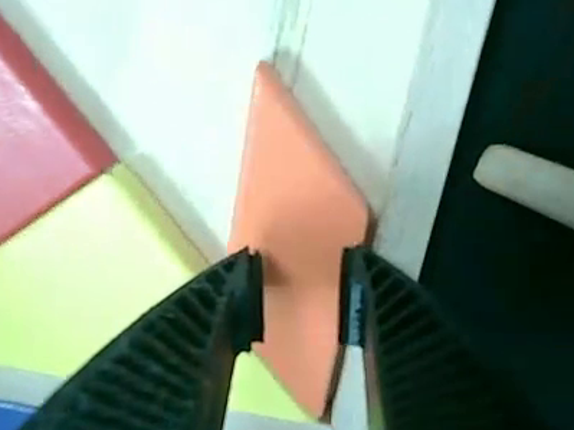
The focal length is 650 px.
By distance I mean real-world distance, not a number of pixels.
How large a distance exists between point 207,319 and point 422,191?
0.046 meters

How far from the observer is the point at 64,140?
0.414 feet

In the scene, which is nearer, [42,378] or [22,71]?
[22,71]

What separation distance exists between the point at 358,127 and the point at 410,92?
0.012 m

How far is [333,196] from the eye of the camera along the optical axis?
12.7 centimetres

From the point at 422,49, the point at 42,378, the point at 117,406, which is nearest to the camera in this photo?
the point at 117,406

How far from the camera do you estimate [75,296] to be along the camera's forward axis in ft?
0.467

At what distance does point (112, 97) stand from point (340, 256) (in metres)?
0.054

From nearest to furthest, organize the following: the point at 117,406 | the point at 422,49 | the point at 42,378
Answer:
the point at 117,406
the point at 422,49
the point at 42,378

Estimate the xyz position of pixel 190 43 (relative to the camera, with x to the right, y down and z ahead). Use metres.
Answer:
(-0.018, -0.032, 0.120)

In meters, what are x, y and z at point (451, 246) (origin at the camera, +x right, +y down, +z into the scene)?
(0.033, 0.006, 0.131)

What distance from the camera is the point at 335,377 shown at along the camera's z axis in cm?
14.4

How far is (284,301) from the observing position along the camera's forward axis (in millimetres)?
137

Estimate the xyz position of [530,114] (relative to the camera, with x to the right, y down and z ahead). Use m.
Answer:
(0.045, -0.019, 0.119)

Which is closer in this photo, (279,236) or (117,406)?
(117,406)

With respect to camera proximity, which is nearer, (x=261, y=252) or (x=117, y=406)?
(x=117, y=406)

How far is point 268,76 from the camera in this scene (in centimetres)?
11.9

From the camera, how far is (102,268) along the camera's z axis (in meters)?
0.139

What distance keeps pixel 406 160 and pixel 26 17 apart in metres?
0.075

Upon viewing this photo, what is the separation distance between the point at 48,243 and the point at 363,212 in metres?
0.065

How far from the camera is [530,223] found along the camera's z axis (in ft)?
0.419

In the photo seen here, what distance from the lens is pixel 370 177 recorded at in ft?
0.413

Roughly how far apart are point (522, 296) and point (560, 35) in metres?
0.053
